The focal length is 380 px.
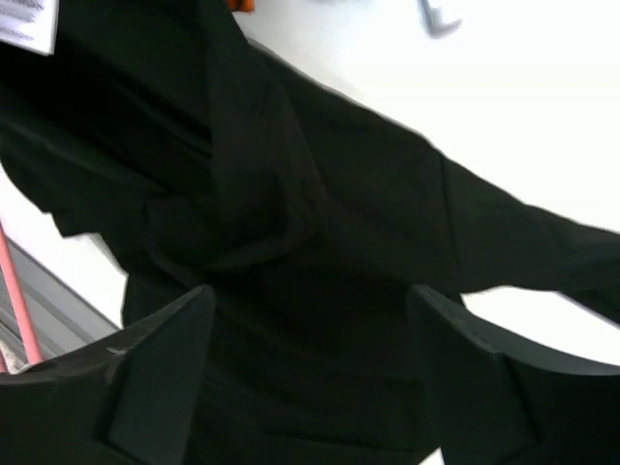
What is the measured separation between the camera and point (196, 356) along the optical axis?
12.9cm

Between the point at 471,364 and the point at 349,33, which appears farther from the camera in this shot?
the point at 349,33

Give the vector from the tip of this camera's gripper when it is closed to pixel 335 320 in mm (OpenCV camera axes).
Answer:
(19, 46, 161)

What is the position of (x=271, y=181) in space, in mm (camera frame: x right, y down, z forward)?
(-35, -43, 307)

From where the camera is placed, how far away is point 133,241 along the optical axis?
0.342 metres

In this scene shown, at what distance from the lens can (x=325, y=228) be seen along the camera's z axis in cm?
30.6

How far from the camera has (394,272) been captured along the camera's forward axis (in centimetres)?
30.1

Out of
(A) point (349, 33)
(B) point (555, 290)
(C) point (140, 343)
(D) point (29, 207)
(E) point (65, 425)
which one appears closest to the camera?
(E) point (65, 425)

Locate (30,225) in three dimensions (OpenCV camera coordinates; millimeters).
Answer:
(-296, -10, 392)

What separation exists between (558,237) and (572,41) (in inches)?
6.54

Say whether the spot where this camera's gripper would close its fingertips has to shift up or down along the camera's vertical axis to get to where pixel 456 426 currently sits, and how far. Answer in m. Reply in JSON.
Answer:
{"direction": "down", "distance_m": 0.028}

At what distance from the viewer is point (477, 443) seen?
0.089m

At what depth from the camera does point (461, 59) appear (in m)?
0.326

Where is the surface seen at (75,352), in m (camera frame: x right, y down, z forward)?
(-0.054, 0.026, 0.084)

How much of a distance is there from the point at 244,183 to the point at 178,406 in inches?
8.47

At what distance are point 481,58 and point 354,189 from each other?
0.160 meters

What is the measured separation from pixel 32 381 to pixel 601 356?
348mm

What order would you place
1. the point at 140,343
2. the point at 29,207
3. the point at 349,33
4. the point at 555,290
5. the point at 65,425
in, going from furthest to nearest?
the point at 29,207, the point at 349,33, the point at 555,290, the point at 140,343, the point at 65,425

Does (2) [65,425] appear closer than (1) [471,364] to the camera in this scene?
Yes

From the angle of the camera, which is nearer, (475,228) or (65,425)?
(65,425)

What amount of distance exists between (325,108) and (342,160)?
50mm

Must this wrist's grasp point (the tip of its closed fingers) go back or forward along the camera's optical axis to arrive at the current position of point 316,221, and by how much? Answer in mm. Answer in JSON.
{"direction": "forward", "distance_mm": 158}

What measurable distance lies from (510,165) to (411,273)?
0.396 feet

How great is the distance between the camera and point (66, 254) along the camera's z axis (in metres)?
0.380

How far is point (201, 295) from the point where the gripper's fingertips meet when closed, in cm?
4.0

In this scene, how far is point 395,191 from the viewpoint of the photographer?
0.307 m

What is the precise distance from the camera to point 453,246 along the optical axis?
0.296 metres
